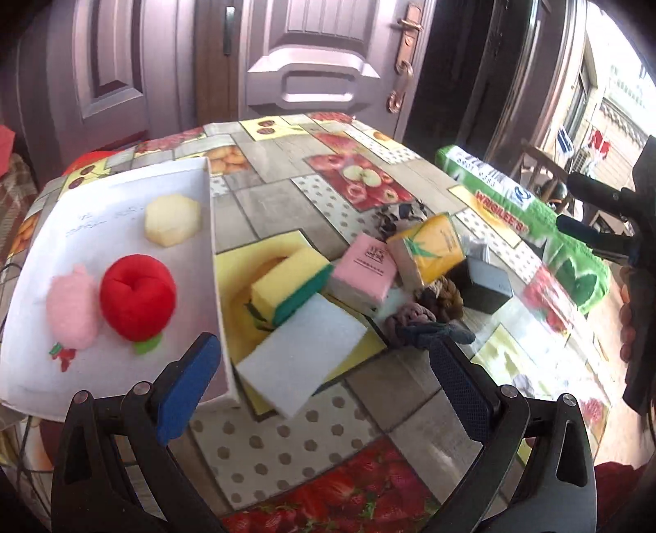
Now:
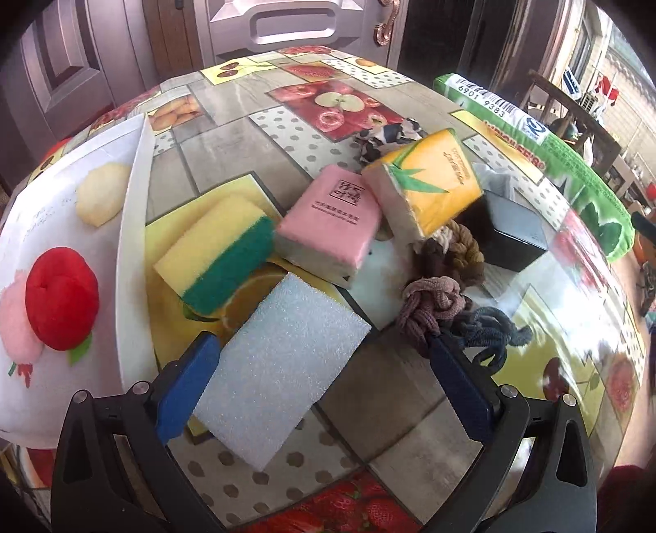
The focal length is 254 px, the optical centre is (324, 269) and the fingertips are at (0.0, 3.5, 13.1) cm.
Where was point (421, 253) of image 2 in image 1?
[420, 298]
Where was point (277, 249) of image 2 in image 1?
[327, 287]
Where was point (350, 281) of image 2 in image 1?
[376, 312]
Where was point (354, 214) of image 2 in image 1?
[380, 269]
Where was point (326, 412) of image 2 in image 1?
[358, 396]
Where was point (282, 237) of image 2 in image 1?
[335, 279]
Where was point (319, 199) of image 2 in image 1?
[358, 256]
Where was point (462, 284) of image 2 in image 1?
[447, 318]
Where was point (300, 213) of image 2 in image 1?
[346, 265]
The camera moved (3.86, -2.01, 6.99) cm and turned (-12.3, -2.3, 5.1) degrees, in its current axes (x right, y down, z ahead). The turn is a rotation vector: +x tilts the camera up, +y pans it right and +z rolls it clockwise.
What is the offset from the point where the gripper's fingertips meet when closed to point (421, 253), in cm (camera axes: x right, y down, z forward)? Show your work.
Match in image 1: (420, 298)
Lens distortion: too large to triangulate
Estimated depth ~ 15.1 cm
Right of the camera ~ 6.1 cm
Down from the camera ~ -1.0 cm
Offset = (right, down, depth) - fingertips = (6.1, -1.0, 15.1) - (0.0, 3.5, 13.1) = (6.1, -4.5, 2.0) cm
Between the fingers? no
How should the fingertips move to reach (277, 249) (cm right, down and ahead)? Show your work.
Match in image 1: (327, 287)
Lens distortion: small
Without the rotation = (327, 287) rotated by (12.3, 2.3, -5.1) degrees = (336, 231)
Parallax in x = 336 - 277 = 59 px
Pixels from centre = 336 - 324 = 12 px
Depth = (focal length * move right - pixels from centre * move ahead) / parallax = (254 * 3.86 - 12 * 6.99) / 59 = (980.44 - 83.88) / 59 = 896.56 / 59 = 15.2 cm
Right of the camera = (x - centre x) * depth / focal length = (277 - 324) * 15.2 / 254 = -2.8 cm
Down from the camera = (y - centre y) * depth / focal length = (249 - 269) * 15.2 / 254 = -1.2 cm
Offset = (right, down, depth) - fingertips = (-2.8, -1.2, 15.2) - (0.0, 3.5, 13.1) = (-2.8, -4.7, 2.1) cm
Between the fingers? no
